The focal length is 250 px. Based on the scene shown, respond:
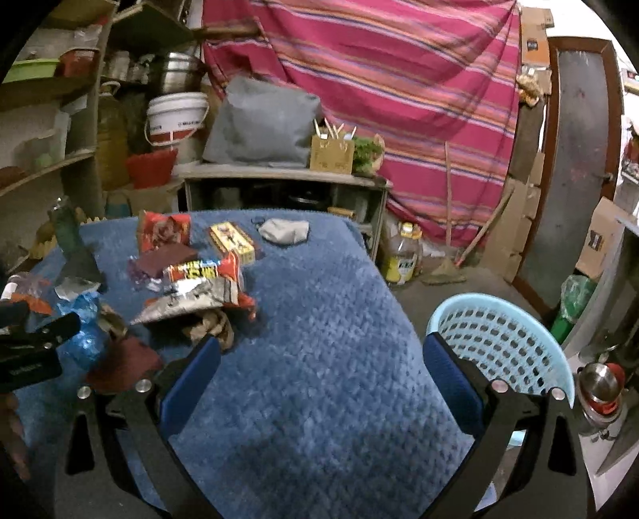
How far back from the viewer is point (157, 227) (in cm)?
32.4

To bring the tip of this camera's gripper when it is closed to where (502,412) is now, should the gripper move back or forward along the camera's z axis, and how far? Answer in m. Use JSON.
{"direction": "back", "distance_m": 0.081}

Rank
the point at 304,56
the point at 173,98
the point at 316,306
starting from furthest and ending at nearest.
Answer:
the point at 304,56
the point at 173,98
the point at 316,306

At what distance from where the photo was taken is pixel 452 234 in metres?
1.376

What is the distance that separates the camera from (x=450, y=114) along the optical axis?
1042mm

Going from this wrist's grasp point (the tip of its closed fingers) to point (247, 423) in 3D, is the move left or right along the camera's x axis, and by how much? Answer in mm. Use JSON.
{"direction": "left", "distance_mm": 57}

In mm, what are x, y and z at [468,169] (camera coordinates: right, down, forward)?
(885, -559, 1206)

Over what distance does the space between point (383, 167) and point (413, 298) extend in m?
0.696

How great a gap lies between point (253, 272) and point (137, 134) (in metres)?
1.103

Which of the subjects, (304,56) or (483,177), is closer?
(304,56)

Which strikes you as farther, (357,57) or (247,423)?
(357,57)

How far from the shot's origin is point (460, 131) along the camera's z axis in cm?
111.6

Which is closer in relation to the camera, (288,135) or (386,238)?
(288,135)

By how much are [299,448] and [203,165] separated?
1.033 metres

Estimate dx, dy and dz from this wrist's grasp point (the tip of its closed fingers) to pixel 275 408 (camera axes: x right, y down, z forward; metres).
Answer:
(-0.037, 0.079, 0.040)

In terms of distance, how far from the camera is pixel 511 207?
1279mm

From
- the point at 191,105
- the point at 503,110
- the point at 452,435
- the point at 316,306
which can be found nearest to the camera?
the point at 452,435

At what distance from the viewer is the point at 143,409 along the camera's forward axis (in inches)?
2.00

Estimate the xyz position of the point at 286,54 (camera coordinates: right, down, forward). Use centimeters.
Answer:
(-16.2, -99.0, 85.5)

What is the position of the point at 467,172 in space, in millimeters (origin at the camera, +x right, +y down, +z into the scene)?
(881, -538, 1216)

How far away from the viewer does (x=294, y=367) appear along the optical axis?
0.207 meters

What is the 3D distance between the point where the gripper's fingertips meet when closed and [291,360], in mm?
105

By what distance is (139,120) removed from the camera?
78.2 centimetres

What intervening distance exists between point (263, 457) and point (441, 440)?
13.8 cm

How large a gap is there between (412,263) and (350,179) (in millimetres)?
588

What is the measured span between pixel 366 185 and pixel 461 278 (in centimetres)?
92.7

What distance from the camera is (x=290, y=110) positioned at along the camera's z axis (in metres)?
0.756
